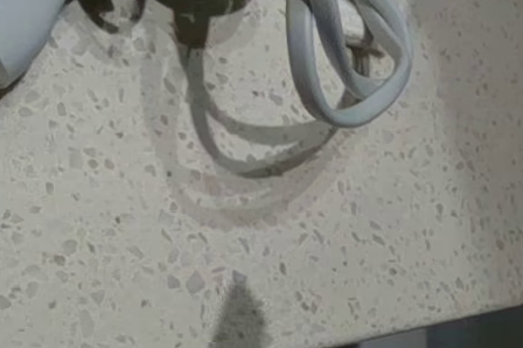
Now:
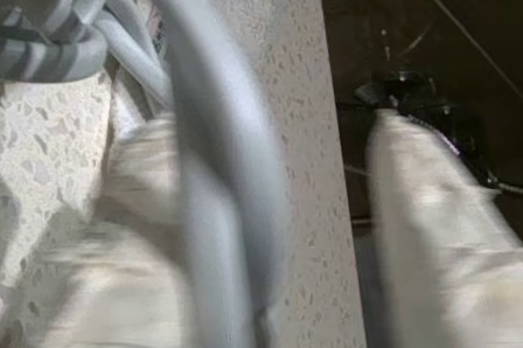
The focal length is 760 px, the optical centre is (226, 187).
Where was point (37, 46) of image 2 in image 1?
out of view
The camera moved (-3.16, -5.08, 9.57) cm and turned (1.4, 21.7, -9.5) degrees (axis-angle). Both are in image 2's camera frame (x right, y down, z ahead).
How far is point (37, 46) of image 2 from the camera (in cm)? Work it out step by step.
Same point in image 1: out of view, so can't triangulate
Estimated depth: about 12.2 cm
